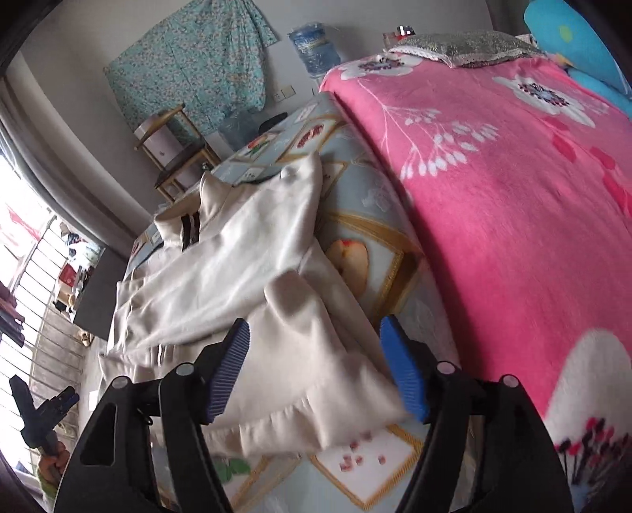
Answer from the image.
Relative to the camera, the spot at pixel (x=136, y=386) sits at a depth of 6.6 centimeters.
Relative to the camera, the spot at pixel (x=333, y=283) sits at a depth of 19.7 centimeters.
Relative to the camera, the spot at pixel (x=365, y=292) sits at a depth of 18.9 centimeters.
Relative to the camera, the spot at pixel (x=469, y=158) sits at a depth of 19.8 centimeters.
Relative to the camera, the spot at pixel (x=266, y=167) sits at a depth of 44.5 centimeters.
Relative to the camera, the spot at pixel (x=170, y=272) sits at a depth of 34.4 centimeters.
